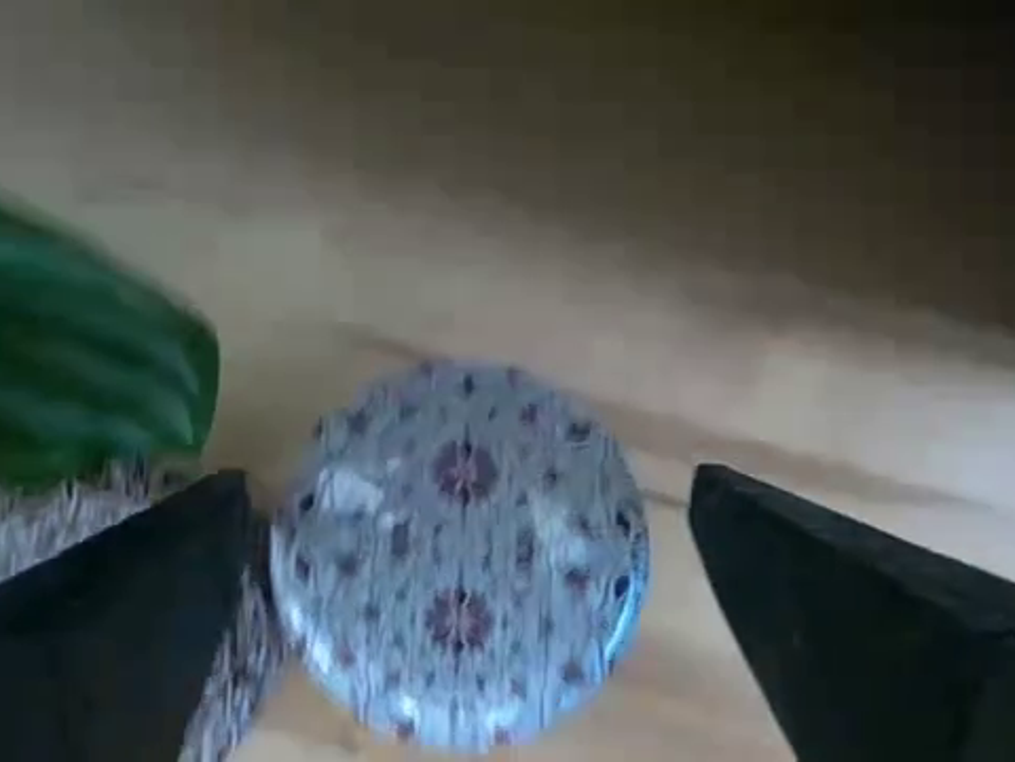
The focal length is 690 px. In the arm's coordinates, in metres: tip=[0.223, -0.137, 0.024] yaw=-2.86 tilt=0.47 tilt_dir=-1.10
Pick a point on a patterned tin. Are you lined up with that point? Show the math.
Patterned tin: pixel (459, 530)
Spot straight below the gripper: (485, 495)
Offset right in the image ≈ -0.004 m
Offset up in the image ≈ -0.005 m
Image right, in the arm's axes = (cos(yaw), sin(yaw)) = (cos(-2.86), sin(-2.86)) = (-0.961, -0.278)
Image up, in the arm's axes = (-sin(yaw), cos(yaw)) = (0.278, -0.961)
Move = offset right * image right + offset up * image up = -0.004 * (-0.961, -0.278) + (-0.005) * (0.278, -0.961) = (0.002, 0.006) m
Target = tip + move = (0.223, -0.137) + (0.002, 0.006) = (0.225, -0.131) m
Distance to move = sqrt(0.002^2 + 0.006^2) = 0.006 m
Lined up (within 0.02 m)? 0.006 < 0.02, so yes
